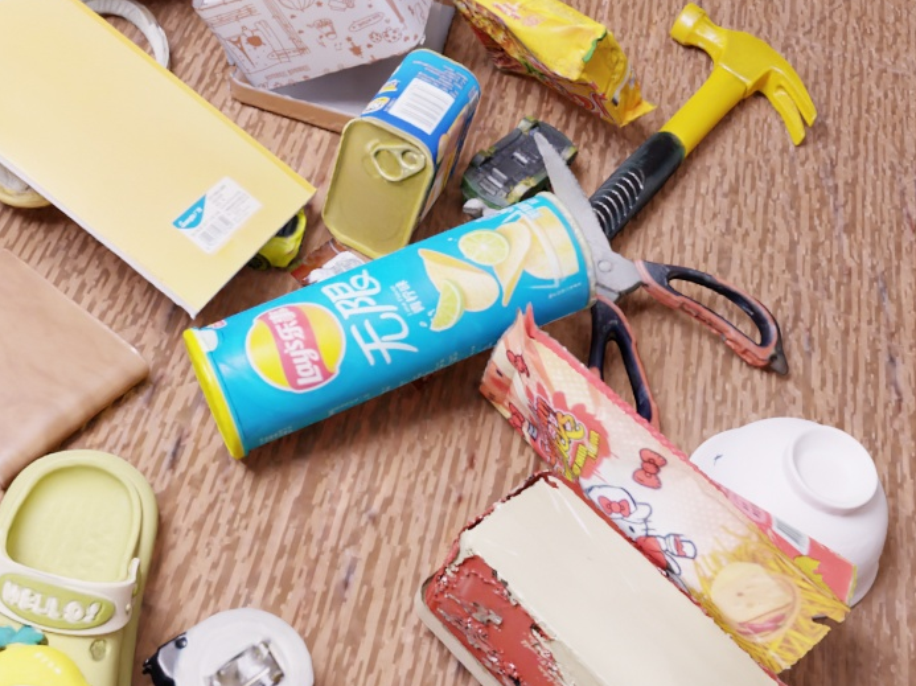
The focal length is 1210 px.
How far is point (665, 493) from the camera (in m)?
0.578
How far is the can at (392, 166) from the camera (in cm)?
72.5
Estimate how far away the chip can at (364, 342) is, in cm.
64.1
